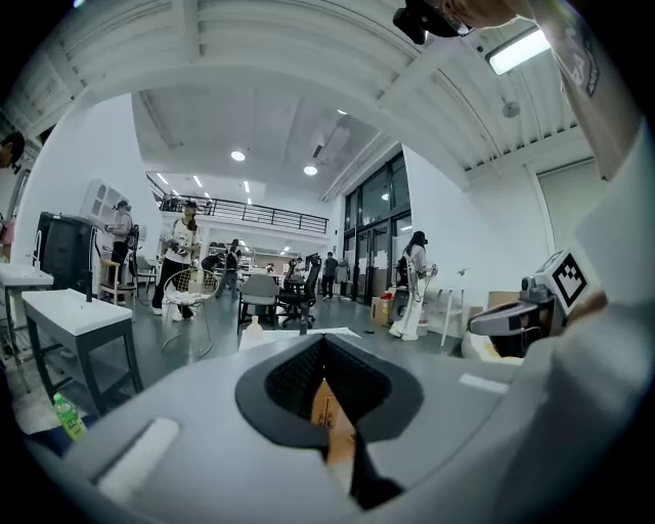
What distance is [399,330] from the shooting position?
203.0cm

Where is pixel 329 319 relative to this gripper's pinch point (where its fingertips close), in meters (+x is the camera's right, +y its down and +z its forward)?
(0.073, 1.087, 2.715)

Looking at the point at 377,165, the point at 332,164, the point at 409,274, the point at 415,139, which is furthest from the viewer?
the point at 332,164

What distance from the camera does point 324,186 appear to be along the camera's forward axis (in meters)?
6.863

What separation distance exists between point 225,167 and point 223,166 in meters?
0.103

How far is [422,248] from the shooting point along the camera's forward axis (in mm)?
2012

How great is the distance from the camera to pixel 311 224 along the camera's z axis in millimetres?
6669

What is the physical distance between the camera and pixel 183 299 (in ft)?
3.291

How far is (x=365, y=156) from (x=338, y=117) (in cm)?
155.6

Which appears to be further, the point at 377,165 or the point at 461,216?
the point at 377,165

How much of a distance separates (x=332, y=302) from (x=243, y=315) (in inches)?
123.47

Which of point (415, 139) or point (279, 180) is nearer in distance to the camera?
point (415, 139)

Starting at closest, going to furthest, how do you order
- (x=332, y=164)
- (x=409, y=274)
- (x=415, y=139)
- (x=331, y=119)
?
(x=415, y=139)
(x=409, y=274)
(x=331, y=119)
(x=332, y=164)

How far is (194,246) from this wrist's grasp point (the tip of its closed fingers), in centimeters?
245.4

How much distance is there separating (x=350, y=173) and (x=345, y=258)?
11.001ft

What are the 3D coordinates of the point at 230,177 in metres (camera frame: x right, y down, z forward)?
(-4.239, -3.730, 5.874)

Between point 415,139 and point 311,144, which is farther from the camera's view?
point 311,144

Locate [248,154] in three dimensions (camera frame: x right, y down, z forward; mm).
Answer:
(-3042, -4224, 5075)

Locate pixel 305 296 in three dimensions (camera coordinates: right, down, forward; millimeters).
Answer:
(-313, 591, 2459)

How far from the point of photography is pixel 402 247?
3.777m

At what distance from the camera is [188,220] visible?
5.490ft

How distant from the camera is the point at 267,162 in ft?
18.326

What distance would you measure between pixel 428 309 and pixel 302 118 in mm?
6054

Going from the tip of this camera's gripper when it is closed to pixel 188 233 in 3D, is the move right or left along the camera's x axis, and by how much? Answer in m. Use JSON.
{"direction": "left", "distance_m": 1.869}

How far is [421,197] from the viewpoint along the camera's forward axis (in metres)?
2.844

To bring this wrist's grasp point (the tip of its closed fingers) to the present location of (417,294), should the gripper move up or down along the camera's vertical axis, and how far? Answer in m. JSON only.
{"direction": "down", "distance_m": 0.428}

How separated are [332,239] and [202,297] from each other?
5.599m
